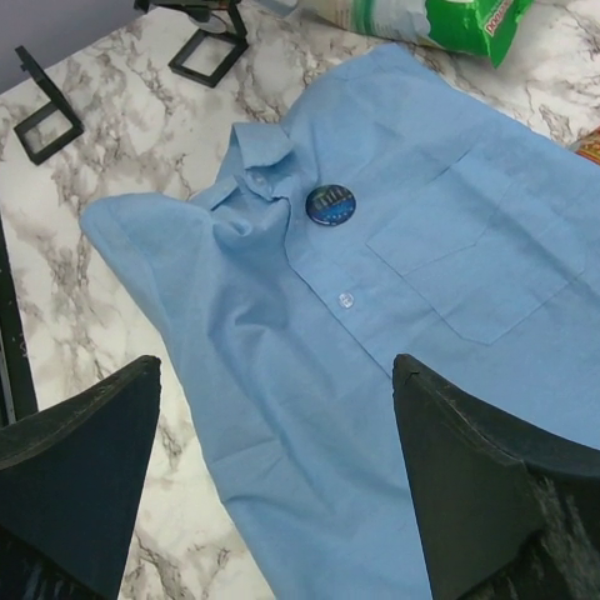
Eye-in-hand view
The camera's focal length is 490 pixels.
Measured across, the brooch @ (330,204) comes to 4.3 centimeters.
A string stretched from the brooch @ (330,204) to the shirt @ (418,288) would measure 11.3 centimeters.
The camera depth at the brooch @ (330,204) is 43.4 centimeters.
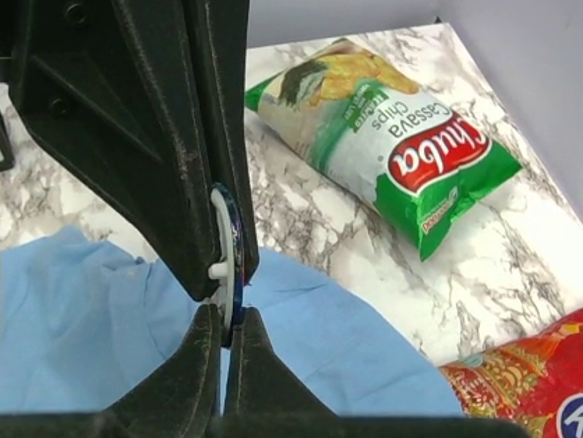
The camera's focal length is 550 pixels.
Measured across, the green chip bag @ (389,148) comes to 13.1 centimeters.
The camera depth at the green chip bag @ (389,148) is 51.7 centimeters.
